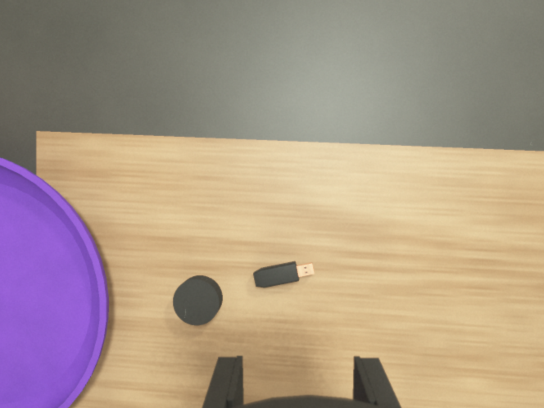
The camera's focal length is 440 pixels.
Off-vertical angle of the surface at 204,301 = 90 degrees
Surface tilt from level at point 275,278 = 0 degrees
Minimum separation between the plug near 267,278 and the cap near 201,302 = 2.8 cm
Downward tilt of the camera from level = 86 degrees
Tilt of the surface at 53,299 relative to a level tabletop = 0 degrees
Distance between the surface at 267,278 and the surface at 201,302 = 5.1 cm
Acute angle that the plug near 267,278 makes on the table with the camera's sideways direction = 12 degrees
